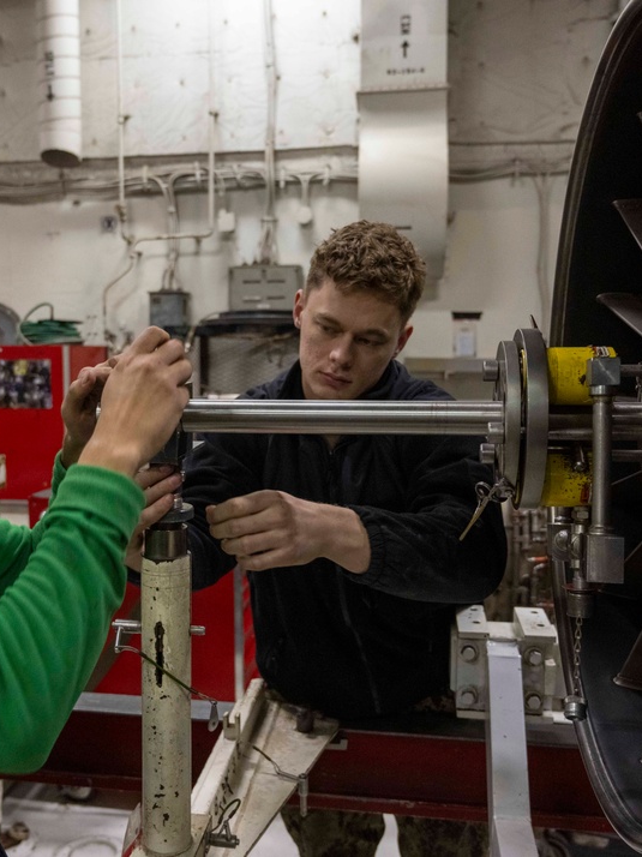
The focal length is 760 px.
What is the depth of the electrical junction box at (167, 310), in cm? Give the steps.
Edge pixels: (174, 289), (174, 336)
Real size: about 26.4 cm
Size in the image = 336 - 289 = 47 px
Distance from the camera = focal length * real size / size in the image = 760 * 26.4 / 47 = 426.9 cm
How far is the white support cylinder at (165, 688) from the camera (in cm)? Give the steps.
Edge pixels: (167, 561), (167, 856)
Real size: about 31.8 cm
Size in the image = 856 - 561 = 295 px
Distance from the camera = focal length * real size / size in the image = 760 * 31.8 / 295 = 81.9 cm
